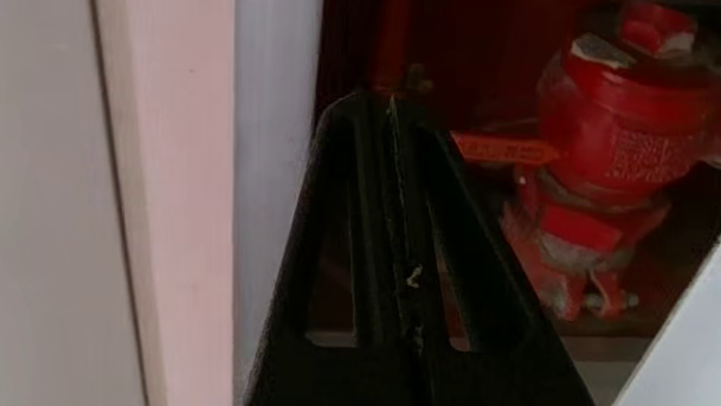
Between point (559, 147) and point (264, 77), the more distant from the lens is point (559, 147).
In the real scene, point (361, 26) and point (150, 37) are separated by 19.7 centimetres, point to point.
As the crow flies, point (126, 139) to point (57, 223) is 13.5 centimetres.
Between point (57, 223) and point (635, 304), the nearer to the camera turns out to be point (635, 304).
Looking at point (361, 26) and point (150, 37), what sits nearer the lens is point (361, 26).
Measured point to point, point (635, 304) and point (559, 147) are 15.1 centimetres apart.
